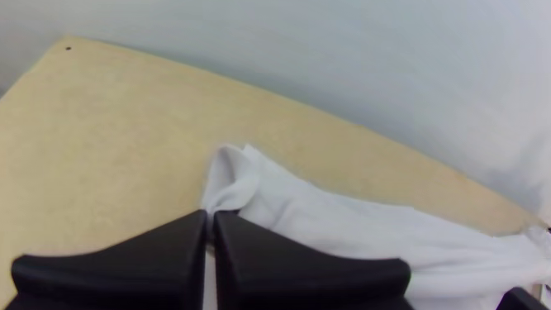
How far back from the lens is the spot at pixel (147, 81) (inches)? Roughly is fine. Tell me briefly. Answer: Close to 10 in.
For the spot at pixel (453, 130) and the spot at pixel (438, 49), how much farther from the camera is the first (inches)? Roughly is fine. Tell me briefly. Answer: by 4 in
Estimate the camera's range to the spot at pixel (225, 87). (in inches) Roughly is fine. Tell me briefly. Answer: It's 12 in away.
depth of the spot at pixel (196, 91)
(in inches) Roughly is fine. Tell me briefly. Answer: Approximately 11 in.
